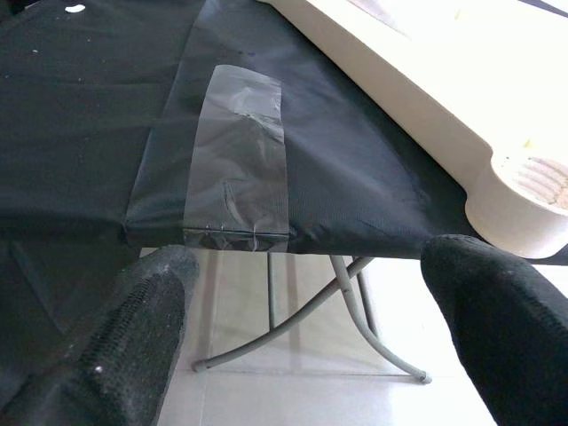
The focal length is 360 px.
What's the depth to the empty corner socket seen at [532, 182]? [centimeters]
19.0 centimetres

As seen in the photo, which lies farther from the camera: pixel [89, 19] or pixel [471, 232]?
Pixel [89, 19]

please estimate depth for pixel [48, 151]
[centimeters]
20.3 centimetres

